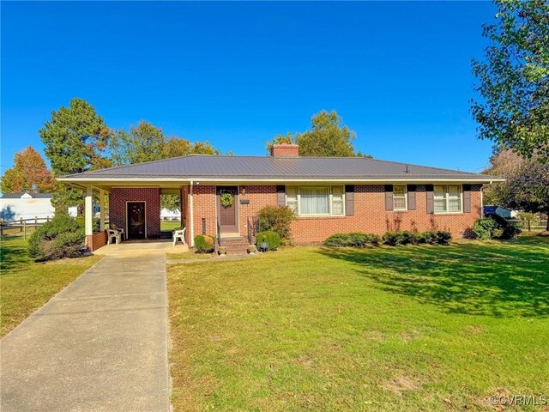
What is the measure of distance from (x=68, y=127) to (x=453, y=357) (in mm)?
35748

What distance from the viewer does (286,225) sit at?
555 inches

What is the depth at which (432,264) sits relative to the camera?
936cm

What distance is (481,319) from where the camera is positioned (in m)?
4.80

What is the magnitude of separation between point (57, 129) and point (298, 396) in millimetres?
35255

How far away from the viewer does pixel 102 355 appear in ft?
12.9

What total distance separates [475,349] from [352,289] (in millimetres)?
2924

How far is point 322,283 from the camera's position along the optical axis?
286 inches

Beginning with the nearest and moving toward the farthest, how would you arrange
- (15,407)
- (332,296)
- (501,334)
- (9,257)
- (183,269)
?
(15,407) → (501,334) → (332,296) → (183,269) → (9,257)

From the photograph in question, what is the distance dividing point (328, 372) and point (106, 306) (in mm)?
4130

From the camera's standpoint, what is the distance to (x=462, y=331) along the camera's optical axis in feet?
14.3

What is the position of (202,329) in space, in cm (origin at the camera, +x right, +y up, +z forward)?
(-95, -161, 472)

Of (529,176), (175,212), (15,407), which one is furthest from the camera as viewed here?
(175,212)

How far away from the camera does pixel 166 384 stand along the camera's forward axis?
3264 millimetres

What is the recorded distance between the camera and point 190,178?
13352 mm

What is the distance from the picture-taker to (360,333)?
439 cm

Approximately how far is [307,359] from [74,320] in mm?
3575

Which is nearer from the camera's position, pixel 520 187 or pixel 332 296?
pixel 332 296

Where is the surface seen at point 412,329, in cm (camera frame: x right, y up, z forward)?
(171, -153, 449)

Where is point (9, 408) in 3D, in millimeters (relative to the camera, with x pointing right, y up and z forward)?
(-2128, -1626, 2895)

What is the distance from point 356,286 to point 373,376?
369 centimetres

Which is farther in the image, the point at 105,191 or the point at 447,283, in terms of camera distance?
the point at 105,191

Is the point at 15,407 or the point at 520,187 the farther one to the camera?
the point at 520,187
